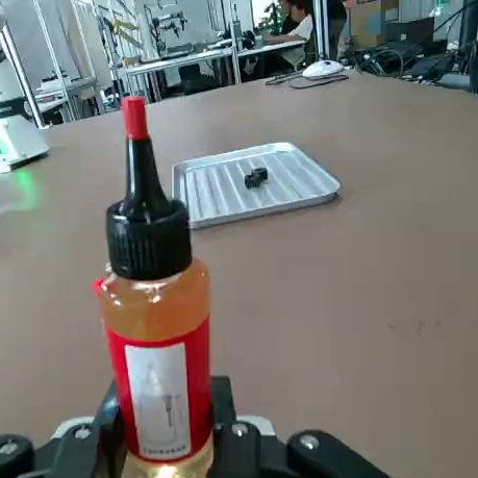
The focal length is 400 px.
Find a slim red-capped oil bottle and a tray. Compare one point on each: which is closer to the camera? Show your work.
Slim red-capped oil bottle: pixel (154, 292), depth: about 10.5 cm
Tray: pixel (207, 182), depth: about 59.0 cm
Comparison: 10.5 < 59.0
Closer: slim red-capped oil bottle
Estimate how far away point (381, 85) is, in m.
1.022
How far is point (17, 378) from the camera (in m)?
0.295
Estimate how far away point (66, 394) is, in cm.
27.2
